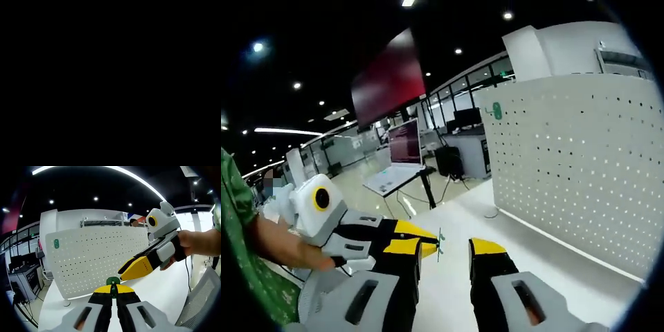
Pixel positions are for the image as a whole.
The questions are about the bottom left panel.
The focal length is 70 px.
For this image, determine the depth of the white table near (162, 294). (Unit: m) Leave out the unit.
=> 0.258
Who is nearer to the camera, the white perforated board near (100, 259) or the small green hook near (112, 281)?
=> small green hook
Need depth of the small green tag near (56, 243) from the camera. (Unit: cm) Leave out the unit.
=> 26.8
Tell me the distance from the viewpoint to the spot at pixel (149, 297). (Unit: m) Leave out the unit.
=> 0.269
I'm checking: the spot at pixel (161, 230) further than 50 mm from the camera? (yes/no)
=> yes
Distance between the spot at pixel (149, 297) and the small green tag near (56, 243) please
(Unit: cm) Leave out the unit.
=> 51.6
